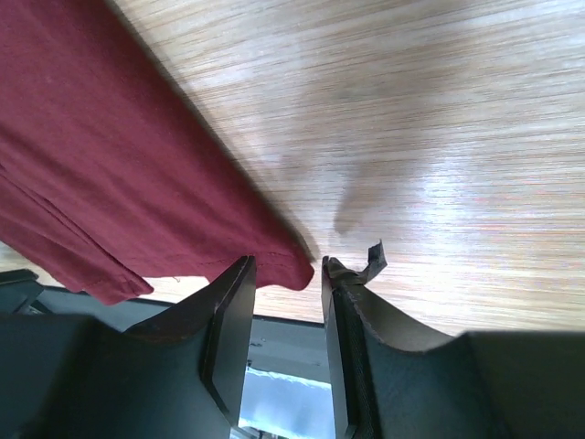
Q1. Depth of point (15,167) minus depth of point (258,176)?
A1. Looks like 3.9 centimeters.

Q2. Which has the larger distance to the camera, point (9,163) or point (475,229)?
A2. Point (9,163) is further away.

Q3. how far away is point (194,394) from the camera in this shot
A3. Somewhere near 6.2 centimeters.

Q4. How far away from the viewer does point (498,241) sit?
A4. I'd say 12.6 centimeters.

